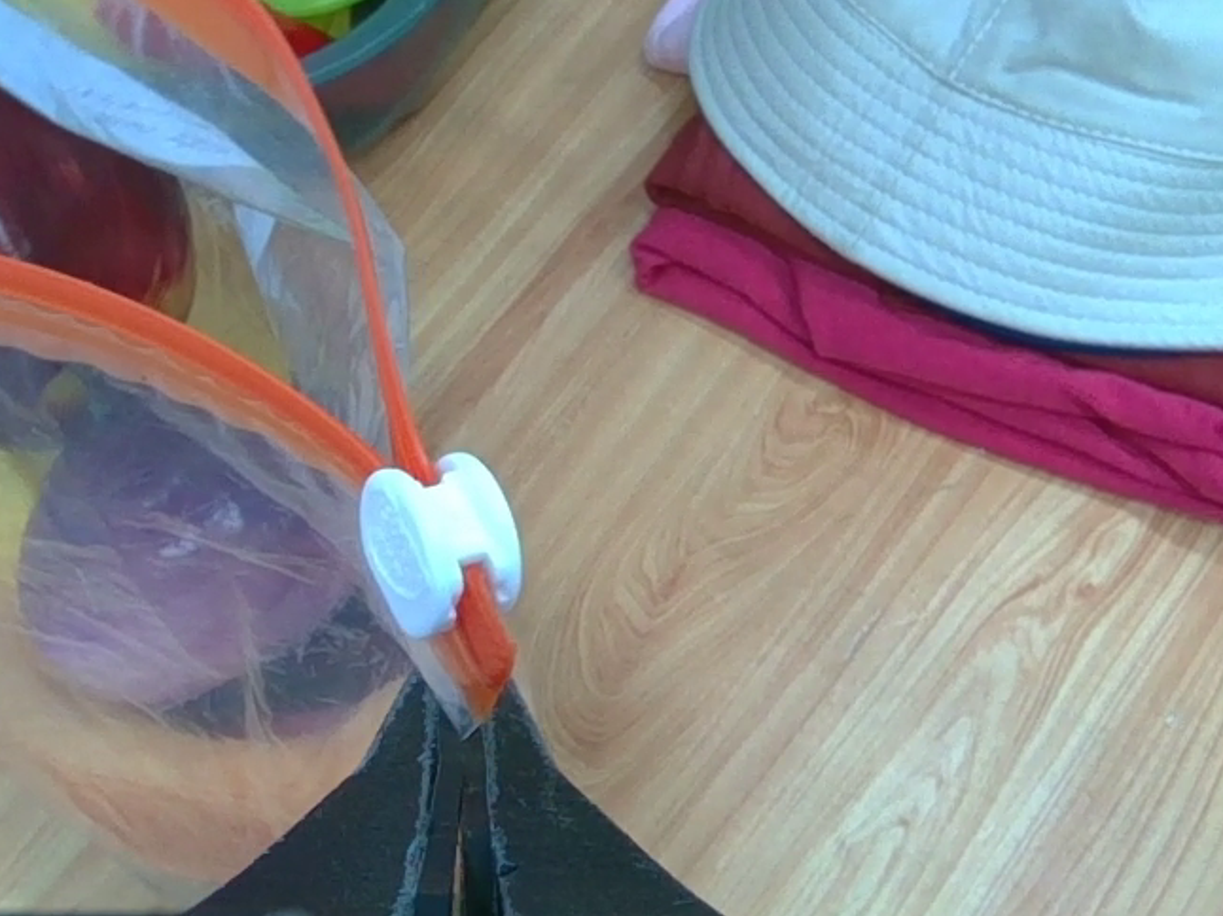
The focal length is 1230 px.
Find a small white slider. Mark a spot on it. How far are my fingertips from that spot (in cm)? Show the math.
Where the fingertips would meet: pixel (463, 706), depth ≈ 14.9 cm
Small white slider: pixel (440, 530), depth ≈ 11.0 cm
Ahead = object depth - fingertip depth = 11.0 - 14.9 = -3.9 cm
Right of the fingertips ≈ -0.2 cm
Down from the fingertips ≈ -2.1 cm
Distance = √(ahead² + right² + down²) = √((-3.9)² + (-0.2)² + (-2.1)²) = 4.4 cm
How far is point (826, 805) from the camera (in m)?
0.338
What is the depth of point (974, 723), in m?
0.341
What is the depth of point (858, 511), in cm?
37.0
